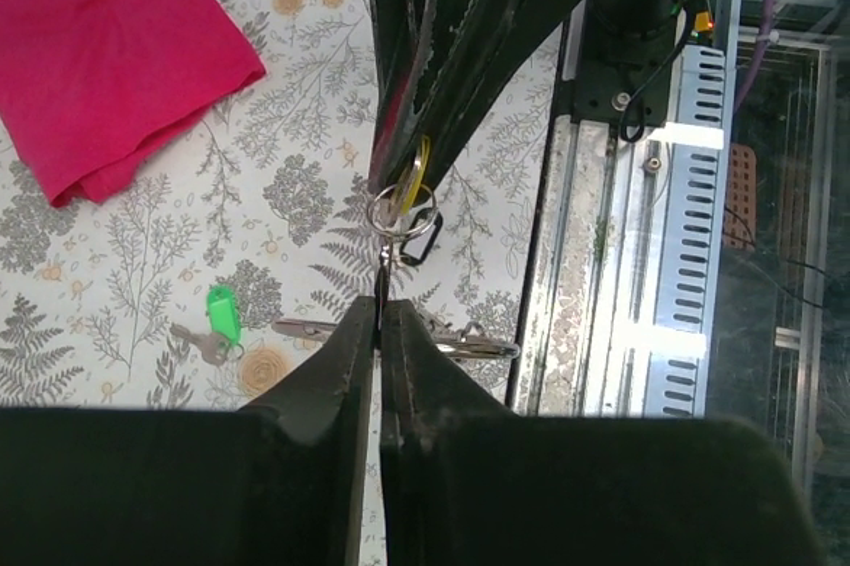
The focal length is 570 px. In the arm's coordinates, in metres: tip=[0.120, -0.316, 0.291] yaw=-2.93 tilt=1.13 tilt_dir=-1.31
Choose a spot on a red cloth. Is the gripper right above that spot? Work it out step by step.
Red cloth: pixel (100, 48)
Going straight down, the gripper lands at: (421, 357)
Error right in the image: about -0.270 m
Error up in the image: about 0.257 m
Image right, in the arm's axes = (cos(yaw), sin(yaw)) = (cos(-2.93), sin(-2.93)) = (-0.978, -0.210)
Image up, in the arm's axes = (-sin(yaw), cos(yaw)) = (0.210, -0.978)
Move = error right * image right + error up * image up = -0.270 * (-0.978, -0.210) + 0.257 * (0.210, -0.978) = (0.318, -0.195) m
New position = tip + move = (0.120, -0.316) + (0.318, -0.195) = (0.438, -0.511) m
Length of the move = sqrt(0.318^2 + (-0.195)^2) = 0.373 m
Lined up (within 0.02 m)? 0.373 >= 0.02, so no
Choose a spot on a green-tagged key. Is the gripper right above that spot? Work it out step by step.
Green-tagged key: pixel (222, 306)
Going straight down, the gripper lands at: (421, 357)
Error right in the image: about -0.153 m
Error up in the image: about 0.038 m
Image right, in the arm's axes = (cos(yaw), sin(yaw)) = (cos(-2.93), sin(-2.93)) = (-0.978, -0.210)
Image up, in the arm's axes = (-sin(yaw), cos(yaw)) = (0.210, -0.978)
Move = error right * image right + error up * image up = -0.153 * (-0.978, -0.210) + 0.038 * (0.210, -0.978) = (0.158, -0.005) m
New position = tip + move = (0.120, -0.316) + (0.158, -0.005) = (0.278, -0.321) m
Length of the move = sqrt(0.158^2 + (-0.005)^2) = 0.158 m
Lined up (within 0.02 m)? 0.158 >= 0.02, so no
